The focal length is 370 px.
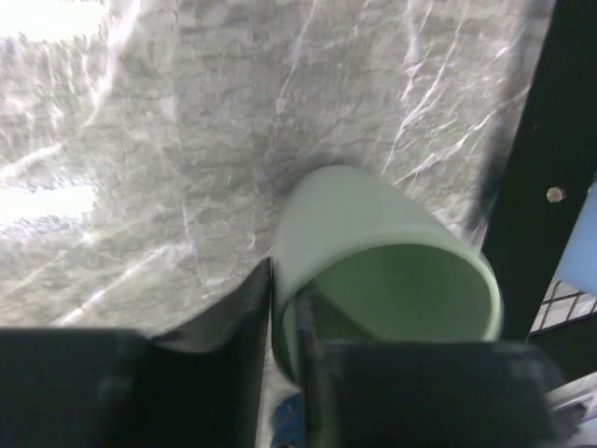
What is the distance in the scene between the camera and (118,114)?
161 mm

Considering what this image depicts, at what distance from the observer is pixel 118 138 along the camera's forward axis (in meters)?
0.17

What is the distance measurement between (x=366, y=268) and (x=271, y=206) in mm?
63

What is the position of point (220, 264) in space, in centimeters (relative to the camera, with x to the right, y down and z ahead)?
(-4.4, 2.2, 21.2)

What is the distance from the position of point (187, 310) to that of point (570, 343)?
325mm

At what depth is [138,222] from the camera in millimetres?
185

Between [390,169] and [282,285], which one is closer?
[282,285]

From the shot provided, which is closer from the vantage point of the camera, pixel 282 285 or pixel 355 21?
pixel 282 285

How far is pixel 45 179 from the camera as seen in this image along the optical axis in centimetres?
16.2

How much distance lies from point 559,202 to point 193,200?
19.4 centimetres

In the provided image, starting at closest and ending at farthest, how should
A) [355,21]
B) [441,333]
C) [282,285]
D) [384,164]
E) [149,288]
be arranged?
[282,285], [441,333], [355,21], [149,288], [384,164]

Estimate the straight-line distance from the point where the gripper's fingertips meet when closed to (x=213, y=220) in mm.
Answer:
67

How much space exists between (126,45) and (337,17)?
9.8 centimetres

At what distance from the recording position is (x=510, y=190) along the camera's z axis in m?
0.22

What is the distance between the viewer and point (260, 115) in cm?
18.4

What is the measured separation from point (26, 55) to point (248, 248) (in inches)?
5.23

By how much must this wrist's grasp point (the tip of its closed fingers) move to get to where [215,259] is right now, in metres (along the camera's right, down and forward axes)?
(-0.041, 0.001, 0.060)

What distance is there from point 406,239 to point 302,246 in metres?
0.03

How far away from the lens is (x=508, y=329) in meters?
0.23

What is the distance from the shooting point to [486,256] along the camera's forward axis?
0.794 feet

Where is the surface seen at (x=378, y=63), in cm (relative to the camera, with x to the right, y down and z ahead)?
(4.3, -8.7, 19.4)

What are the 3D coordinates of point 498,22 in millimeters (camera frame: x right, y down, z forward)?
(116, -118, 208)

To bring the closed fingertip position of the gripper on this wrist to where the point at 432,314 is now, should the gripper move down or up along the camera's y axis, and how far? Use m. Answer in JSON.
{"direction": "down", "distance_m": 0.020}

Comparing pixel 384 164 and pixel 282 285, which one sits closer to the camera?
pixel 282 285

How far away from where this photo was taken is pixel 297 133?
0.19 meters

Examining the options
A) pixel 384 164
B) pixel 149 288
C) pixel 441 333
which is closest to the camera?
pixel 441 333

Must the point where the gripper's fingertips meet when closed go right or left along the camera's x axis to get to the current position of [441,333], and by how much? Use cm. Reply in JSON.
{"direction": "right", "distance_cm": 6.4}
